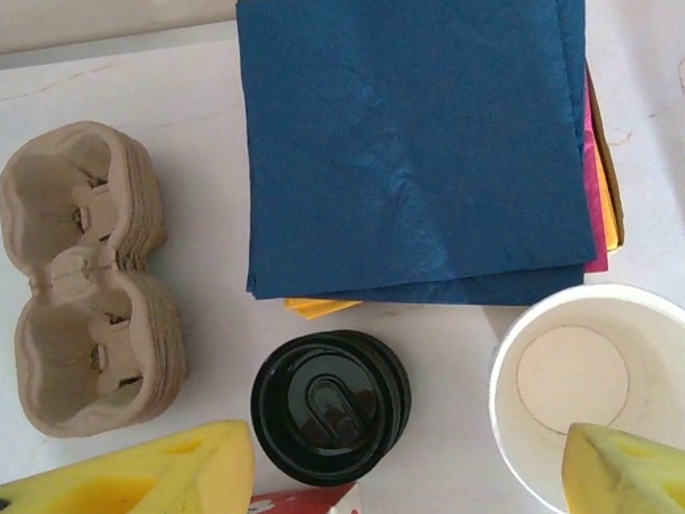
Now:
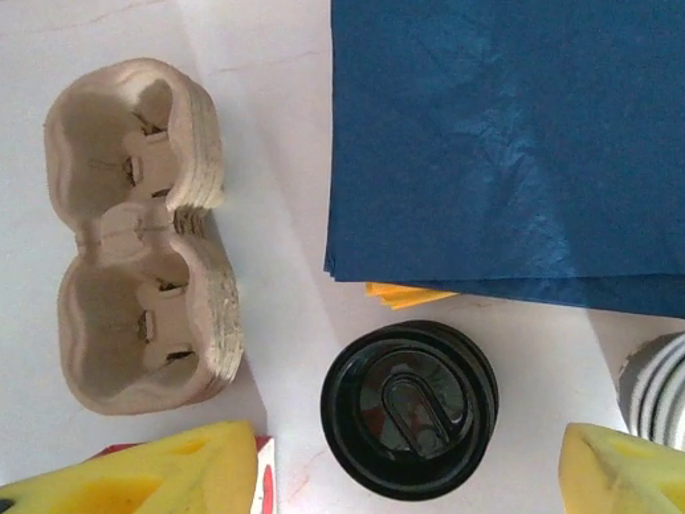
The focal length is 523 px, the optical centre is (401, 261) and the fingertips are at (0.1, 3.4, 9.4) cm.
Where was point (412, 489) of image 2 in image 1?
[334, 475]
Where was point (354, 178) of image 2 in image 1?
[268, 210]
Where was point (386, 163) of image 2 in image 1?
[294, 196]
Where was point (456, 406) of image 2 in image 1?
[369, 398]
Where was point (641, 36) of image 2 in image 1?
[493, 77]
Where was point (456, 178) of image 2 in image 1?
[352, 204]
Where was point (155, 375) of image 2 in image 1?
[107, 399]
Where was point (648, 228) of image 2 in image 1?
[508, 233]
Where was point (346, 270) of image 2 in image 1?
[264, 289]
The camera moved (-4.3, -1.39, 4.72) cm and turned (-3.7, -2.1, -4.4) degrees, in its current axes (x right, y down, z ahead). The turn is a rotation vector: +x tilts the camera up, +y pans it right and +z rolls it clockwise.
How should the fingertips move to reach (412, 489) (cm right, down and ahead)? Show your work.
Match in image 1: (334, 475)
Lens distortion: small
Without the rotation = (334, 475) rotated by (3.7, 2.1, 4.4) degrees = (340, 431)
Shift in x = 340 − 412 = -72 px
Pixels from centre = 340 − 401 = -61 px
Depth = (focal length × move right − pixels from centre × move ahead) / shift = (523 × (-4.3) − (-61) × 4.72) / (-72) = (-2248.9 − (-287.92)) / (-72) = -1960.98 / (-72) = 27.2 cm
Right of the camera = (x − centre x) × depth / focal length = (412 − 401) × 27.2 / 523 = 0.6 cm
Down from the camera = (y − centre y) × depth / focal length = (489 − 261) × 27.2 / 523 = 11.9 cm
From the fingertips = (right, down, depth) − fingertips = (0.6, 11.9, 27.2) − (0.1, 3.4, 9.4) = (0.5, 8.5, 17.8) cm
Between the fingers? no
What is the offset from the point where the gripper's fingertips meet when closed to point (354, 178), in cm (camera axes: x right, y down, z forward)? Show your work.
Match in image 1: (268, 210)
Lens distortion: small
Without the rotation = (268, 210) rotated by (3.7, 2.1, 4.4) degrees = (293, 167)
Shift in x = 293 − 354 = -61 px
Pixels from centre = 293 − 401 = -108 px
Depth = (focal length × move right − pixels from centre × move ahead) / shift = (523 × (-4.3) − (-108) × 4.72) / (-61) = (-2248.9 − (-509.76)) / (-61) = -1739.14 / (-61) = 28.5 cm
Right of the camera = (x − centre x) × depth / focal length = (354 − 401) × 28.5 / 523 = -2.6 cm
Down from the camera = (y − centre y) × depth / focal length = (178 − 261) × 28.5 / 523 = -4.5 cm
From the fingertips = (right, down, depth) − fingertips = (-2.6, -4.5, 28.5) − (0.1, 3.4, 9.4) = (-2.7, -7.9, 19.1) cm
Between the fingers? no
